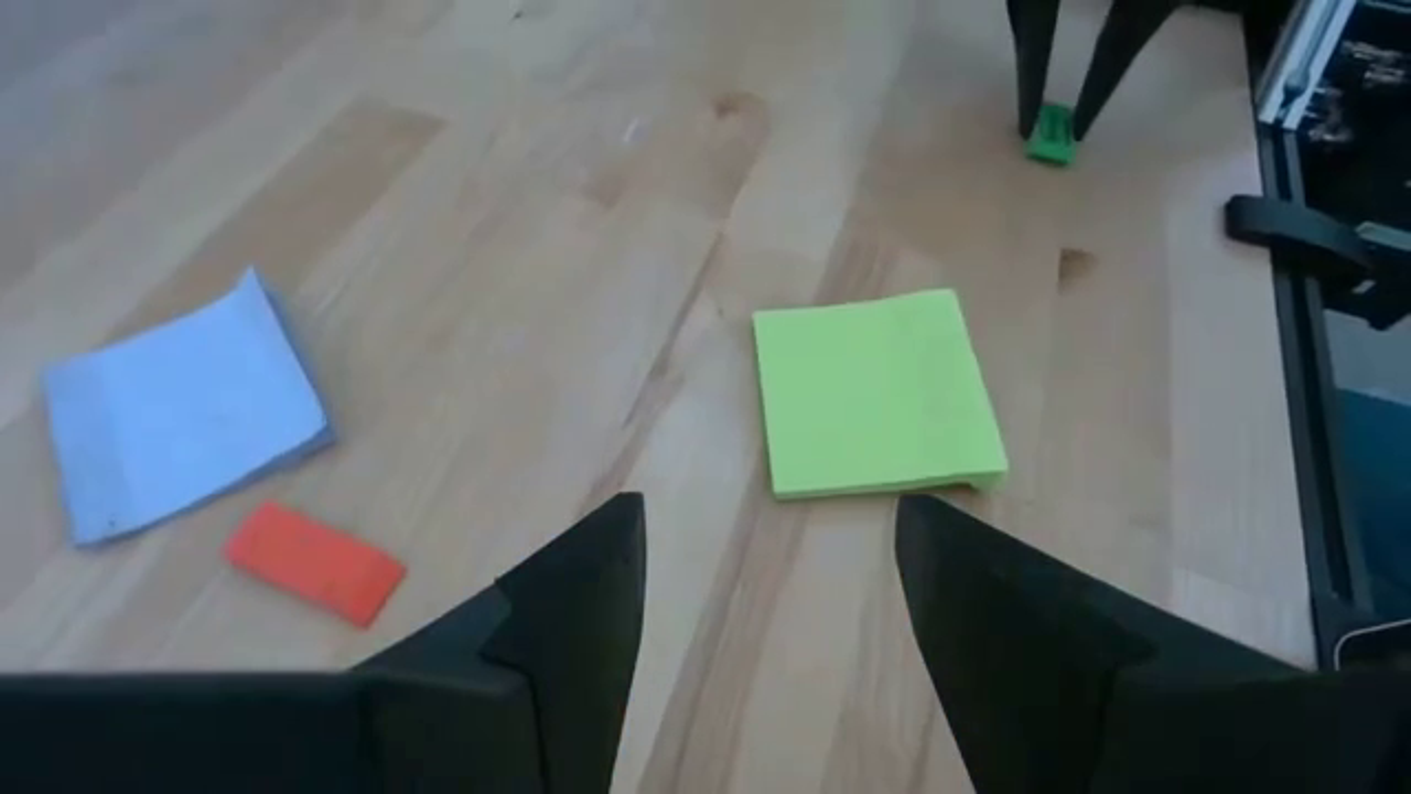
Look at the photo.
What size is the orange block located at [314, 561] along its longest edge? 5.1 cm.
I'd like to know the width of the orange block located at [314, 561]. 2.2 cm.
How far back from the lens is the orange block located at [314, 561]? 20.9 cm.
